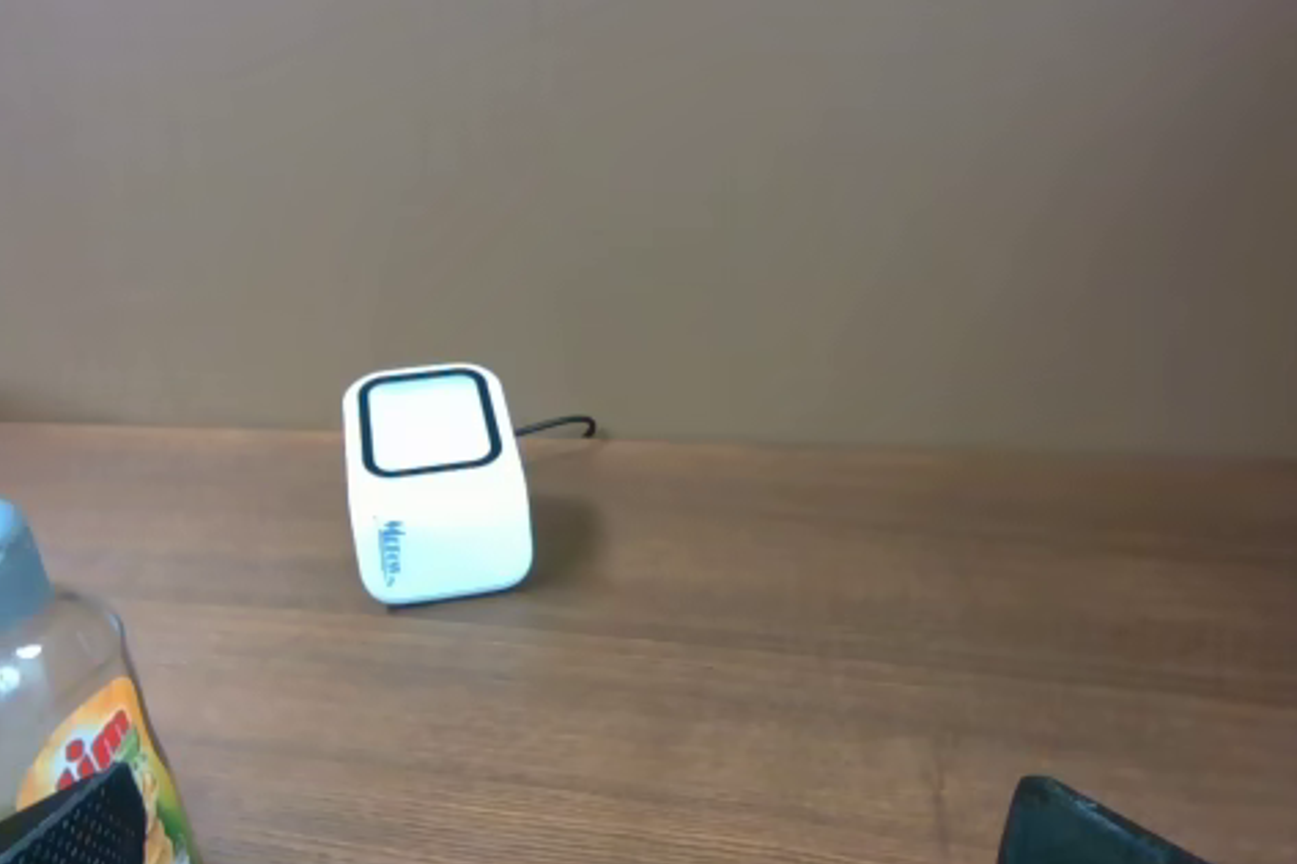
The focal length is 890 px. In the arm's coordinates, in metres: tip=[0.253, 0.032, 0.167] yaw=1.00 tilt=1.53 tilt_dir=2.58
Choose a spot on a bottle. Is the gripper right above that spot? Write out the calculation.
Bottle: at (17, 695)
Going straight down, the gripper lands: below the picture
Error right in the picture ≈ -0.137 m
Error up in the picture ≈ 0.099 m
Picture right, in the arm's axes = (cos(yaw), sin(yaw)) = (cos(1.00), sin(1.00)) = (0.540, 0.841)
Picture up, in the arm's axes = (-sin(yaw), cos(yaw)) = (-0.841, 0.540)
Move = error right × picture right + error up × picture up = -0.137 × (0.540, 0.841) + 0.099 × (-0.841, 0.540) = (-0.157, -0.062) m
New position = tip + move = (0.253, 0.032) + (-0.157, -0.062) = (0.096, -0.030) m
Distance to move = √((-0.157)² + (-0.062)²) = 0.169 m
Lined up (within 0.02 m)? 0.169 ≥ 0.02, so no
